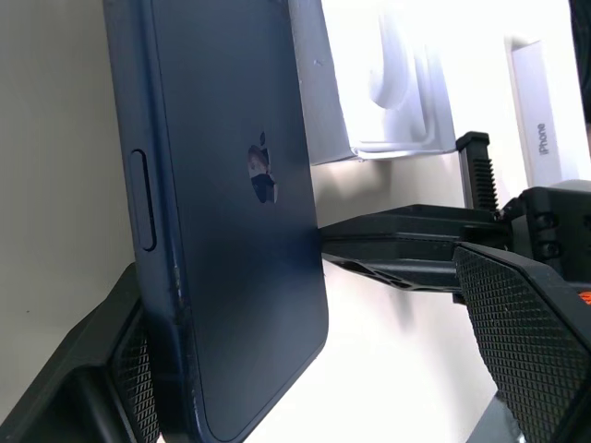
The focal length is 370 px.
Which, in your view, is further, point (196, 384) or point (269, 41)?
point (269, 41)

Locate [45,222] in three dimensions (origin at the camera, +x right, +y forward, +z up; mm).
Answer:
(-57, 82, 0)

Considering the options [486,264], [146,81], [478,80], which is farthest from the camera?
[478,80]

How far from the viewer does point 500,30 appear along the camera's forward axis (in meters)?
0.31

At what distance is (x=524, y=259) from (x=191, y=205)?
0.07m

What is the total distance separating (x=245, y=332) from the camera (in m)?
0.08

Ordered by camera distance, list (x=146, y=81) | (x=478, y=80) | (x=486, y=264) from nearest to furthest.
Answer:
1. (x=146, y=81)
2. (x=486, y=264)
3. (x=478, y=80)

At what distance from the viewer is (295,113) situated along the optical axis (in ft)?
0.39

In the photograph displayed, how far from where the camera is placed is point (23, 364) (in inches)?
3.02

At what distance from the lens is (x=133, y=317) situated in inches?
2.64

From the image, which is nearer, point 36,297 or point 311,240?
point 36,297

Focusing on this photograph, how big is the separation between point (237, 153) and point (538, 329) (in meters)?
0.07

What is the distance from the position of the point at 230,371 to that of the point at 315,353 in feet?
0.16

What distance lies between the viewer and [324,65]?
0.12m

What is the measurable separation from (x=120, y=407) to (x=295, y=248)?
63mm

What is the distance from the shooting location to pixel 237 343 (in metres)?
0.08

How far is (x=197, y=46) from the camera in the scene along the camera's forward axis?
0.253 ft

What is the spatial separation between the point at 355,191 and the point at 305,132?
1.77 inches

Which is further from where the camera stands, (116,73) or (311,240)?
(311,240)

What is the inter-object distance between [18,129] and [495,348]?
0.12m

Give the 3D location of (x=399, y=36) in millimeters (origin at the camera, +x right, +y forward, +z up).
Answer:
(49, 170, 88)

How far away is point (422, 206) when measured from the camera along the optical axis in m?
0.13

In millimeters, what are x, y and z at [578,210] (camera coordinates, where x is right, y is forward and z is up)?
(100, 127, 4)
